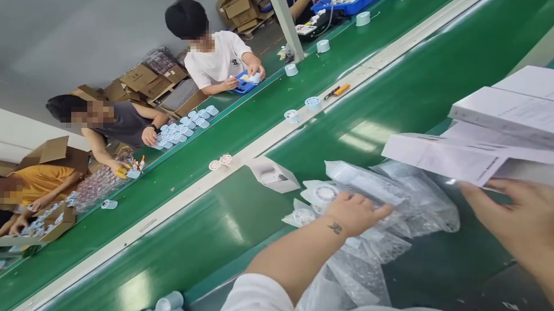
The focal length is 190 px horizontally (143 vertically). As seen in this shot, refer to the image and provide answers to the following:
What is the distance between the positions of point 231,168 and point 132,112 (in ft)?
3.095

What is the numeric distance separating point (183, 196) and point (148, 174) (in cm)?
33.9

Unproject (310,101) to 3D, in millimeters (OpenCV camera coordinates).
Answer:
(122, -280, 765)

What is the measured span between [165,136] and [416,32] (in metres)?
1.312

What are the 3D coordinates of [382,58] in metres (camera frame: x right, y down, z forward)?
(0.411, -0.527, 0.847)

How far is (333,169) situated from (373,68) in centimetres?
63.6

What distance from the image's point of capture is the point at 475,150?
430 millimetres

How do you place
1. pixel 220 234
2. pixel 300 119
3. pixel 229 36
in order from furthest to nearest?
pixel 229 36
pixel 300 119
pixel 220 234

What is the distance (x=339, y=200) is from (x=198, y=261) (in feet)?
1.873

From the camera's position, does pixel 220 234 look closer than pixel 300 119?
Yes

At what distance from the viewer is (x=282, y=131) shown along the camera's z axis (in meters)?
0.772

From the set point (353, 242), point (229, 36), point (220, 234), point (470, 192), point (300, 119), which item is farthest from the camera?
point (229, 36)

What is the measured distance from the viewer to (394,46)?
0.871m

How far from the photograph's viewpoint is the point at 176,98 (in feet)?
5.764

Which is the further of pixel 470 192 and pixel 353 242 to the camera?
pixel 353 242

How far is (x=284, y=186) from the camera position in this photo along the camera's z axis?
618mm

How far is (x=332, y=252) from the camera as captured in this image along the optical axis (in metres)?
0.378

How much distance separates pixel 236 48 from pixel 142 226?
53.32 inches

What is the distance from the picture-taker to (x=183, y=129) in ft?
3.065

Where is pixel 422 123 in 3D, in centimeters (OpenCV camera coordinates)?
(45.8, -14.7, 75.6)

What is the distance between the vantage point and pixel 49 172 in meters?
1.054

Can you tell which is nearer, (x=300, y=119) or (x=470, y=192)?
(x=470, y=192)

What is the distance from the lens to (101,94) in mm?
2495
